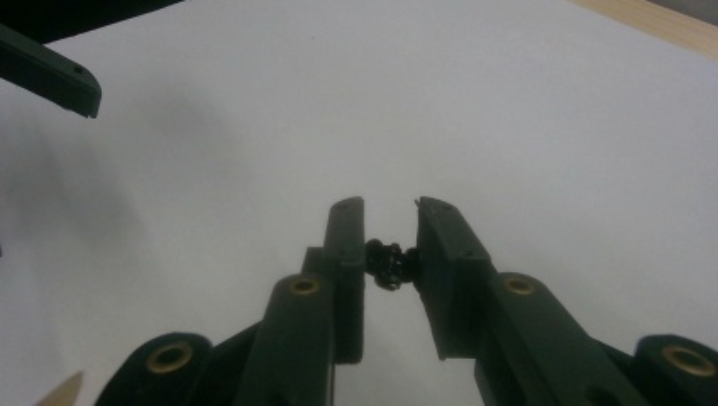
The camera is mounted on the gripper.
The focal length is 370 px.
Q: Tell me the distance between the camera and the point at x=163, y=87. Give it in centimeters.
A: Roughly 26.5 centimetres
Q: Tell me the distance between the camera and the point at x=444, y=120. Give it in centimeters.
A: Roughly 23.2 centimetres
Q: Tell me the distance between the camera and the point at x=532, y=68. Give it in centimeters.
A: Roughly 26.2 centimetres
